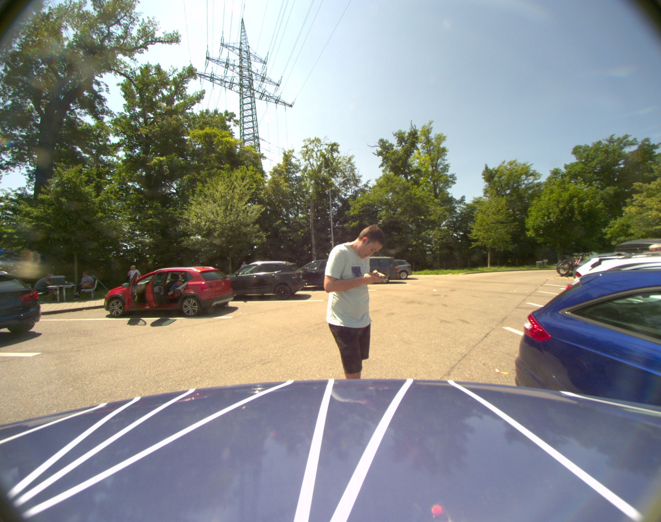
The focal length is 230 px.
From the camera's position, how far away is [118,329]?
631 centimetres

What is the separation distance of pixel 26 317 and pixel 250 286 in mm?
5559

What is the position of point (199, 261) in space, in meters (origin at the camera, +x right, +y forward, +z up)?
(-12.01, 21.04, 0.22)

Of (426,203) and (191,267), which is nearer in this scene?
(191,267)

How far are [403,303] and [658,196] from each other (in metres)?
18.2

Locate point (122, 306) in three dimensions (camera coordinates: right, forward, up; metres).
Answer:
(-5.66, 6.28, -1.16)

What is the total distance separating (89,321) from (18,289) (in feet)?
7.94

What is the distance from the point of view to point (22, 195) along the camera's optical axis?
18.2 metres

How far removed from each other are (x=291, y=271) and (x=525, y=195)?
4455 centimetres

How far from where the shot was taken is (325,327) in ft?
6.49

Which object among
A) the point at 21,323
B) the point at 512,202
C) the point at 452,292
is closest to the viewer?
the point at 21,323

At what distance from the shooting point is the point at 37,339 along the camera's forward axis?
5702 millimetres

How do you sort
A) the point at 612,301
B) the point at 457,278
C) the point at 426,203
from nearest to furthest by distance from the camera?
1. the point at 612,301
2. the point at 457,278
3. the point at 426,203

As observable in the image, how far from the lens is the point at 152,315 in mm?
7935

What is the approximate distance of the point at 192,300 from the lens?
695 cm

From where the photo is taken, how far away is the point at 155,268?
1999 cm

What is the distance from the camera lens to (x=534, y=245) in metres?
36.7

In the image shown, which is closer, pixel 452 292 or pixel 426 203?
pixel 452 292

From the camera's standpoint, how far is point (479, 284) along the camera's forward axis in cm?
1394

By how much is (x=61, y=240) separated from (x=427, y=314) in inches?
648

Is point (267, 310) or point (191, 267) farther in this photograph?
point (191, 267)

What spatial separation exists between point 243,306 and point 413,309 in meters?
6.25

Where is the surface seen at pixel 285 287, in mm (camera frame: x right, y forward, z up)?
(-1938, 9764, -996)
